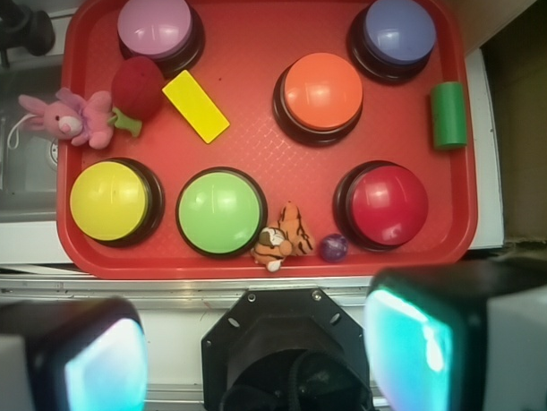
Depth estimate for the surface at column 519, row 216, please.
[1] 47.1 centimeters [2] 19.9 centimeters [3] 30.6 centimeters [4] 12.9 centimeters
[3]
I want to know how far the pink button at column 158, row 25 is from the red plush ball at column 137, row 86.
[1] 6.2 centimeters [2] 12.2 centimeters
[1]
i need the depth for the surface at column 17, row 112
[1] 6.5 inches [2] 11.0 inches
[2]
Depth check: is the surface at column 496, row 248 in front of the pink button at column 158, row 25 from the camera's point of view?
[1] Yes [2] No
[2]
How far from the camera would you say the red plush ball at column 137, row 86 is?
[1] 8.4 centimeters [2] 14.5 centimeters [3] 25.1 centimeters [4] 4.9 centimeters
[3]
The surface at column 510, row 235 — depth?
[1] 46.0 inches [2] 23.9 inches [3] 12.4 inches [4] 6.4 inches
[3]
